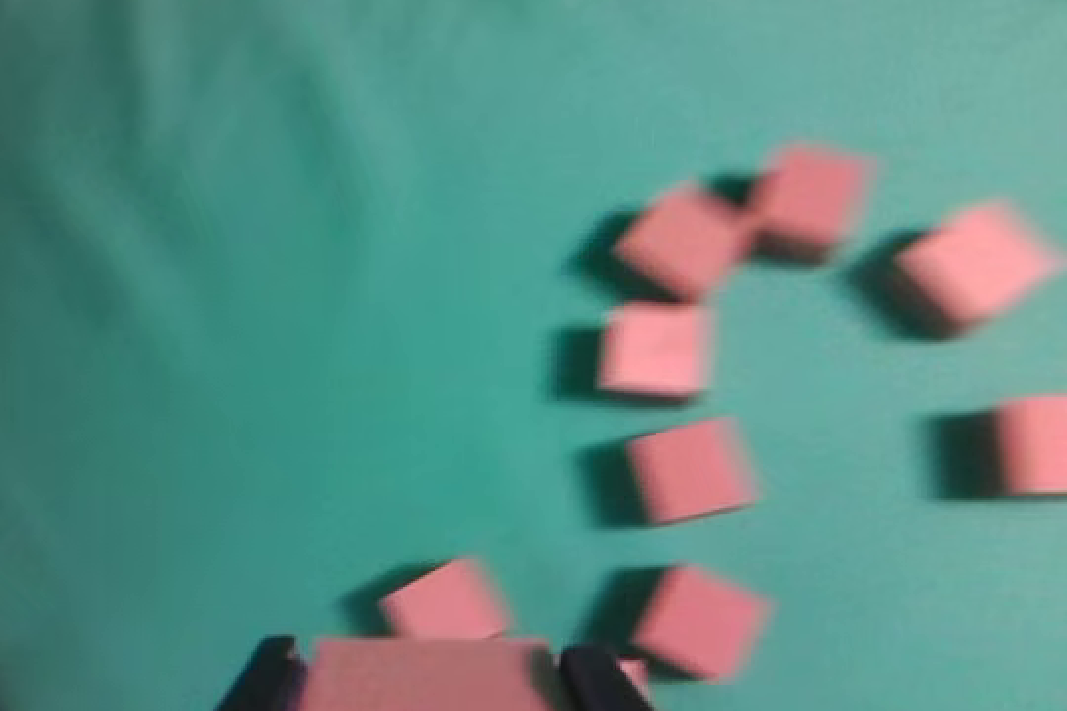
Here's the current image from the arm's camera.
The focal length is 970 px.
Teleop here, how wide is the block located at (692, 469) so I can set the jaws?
42 mm.
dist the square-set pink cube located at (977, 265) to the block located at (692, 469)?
117 mm.
